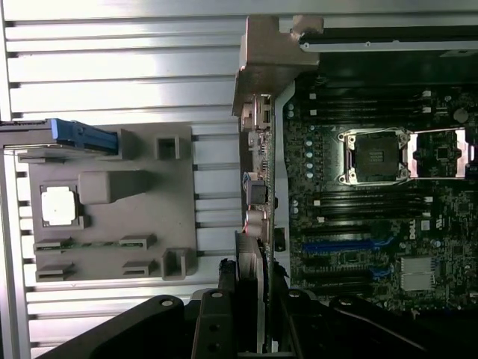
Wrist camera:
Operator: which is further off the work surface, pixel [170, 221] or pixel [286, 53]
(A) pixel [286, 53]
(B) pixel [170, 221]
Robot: (A)
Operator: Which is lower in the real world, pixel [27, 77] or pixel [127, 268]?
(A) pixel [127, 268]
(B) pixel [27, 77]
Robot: (B)
